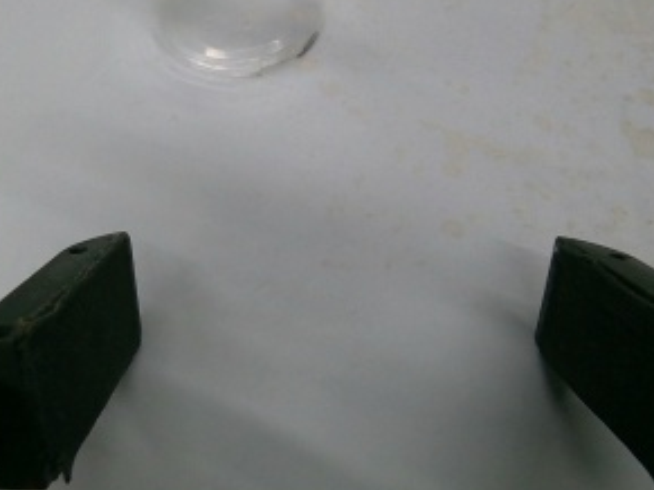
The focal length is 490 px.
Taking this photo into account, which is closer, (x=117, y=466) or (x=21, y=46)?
(x=117, y=466)

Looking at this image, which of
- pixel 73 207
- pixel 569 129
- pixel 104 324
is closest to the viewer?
pixel 104 324

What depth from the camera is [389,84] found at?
135 millimetres

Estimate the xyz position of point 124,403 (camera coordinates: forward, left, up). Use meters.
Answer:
(0.092, 0.039, -0.031)

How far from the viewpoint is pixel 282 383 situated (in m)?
0.097

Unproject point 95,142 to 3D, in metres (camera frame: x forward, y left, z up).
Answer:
(0.120, 0.058, 0.026)

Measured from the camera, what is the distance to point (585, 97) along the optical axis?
0.452 ft

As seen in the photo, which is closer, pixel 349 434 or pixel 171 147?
pixel 349 434

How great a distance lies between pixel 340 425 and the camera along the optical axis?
9.4 cm

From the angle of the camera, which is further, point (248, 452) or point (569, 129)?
point (569, 129)

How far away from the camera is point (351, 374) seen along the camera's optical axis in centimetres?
9.9

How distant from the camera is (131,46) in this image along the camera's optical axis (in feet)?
0.445

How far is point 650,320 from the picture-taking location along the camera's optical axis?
6.8 cm

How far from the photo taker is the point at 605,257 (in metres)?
0.081

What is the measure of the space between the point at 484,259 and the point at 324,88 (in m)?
0.062

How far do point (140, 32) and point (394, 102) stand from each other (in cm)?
7.6

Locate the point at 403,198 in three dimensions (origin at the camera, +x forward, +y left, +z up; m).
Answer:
(0.118, -0.018, 0.011)

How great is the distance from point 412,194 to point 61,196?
8.4 cm

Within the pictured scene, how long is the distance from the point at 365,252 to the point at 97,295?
0.058 meters

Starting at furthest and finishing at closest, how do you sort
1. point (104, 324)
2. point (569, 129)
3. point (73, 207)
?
point (569, 129), point (73, 207), point (104, 324)

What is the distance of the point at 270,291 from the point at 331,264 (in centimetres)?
1.5

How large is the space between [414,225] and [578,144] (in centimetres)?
5.2

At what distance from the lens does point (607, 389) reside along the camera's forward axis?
7.6 centimetres
